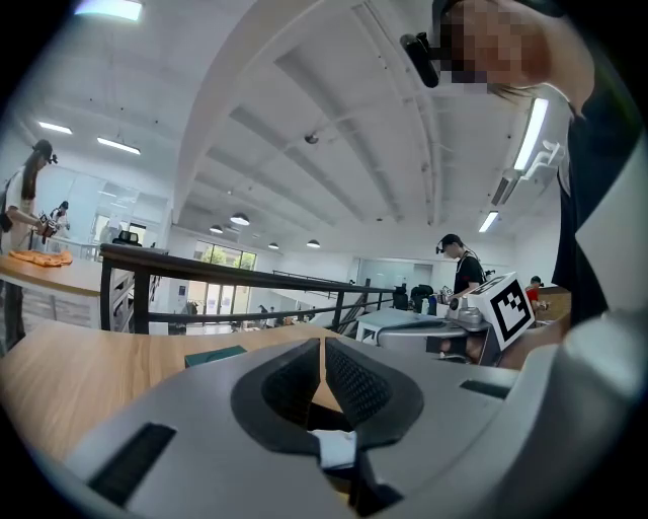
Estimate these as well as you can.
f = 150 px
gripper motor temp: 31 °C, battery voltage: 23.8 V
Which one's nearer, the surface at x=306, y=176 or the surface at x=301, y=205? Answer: Of the surface at x=306, y=176 and the surface at x=301, y=205, the lower depth value goes to the surface at x=306, y=176.
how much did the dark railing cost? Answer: Can't tell from a photo
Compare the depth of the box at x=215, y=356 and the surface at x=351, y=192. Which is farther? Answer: Of the pair the box at x=215, y=356 and the surface at x=351, y=192, the one farther out is the surface at x=351, y=192.
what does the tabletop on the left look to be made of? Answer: Light wood or wood laminate
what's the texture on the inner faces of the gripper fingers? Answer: A grid of small bumps or holes
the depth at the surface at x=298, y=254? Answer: From the lens, the surface at x=298, y=254 is about 7.66 meters away.
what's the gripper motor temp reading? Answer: The gripper motor is reading 31 °C.
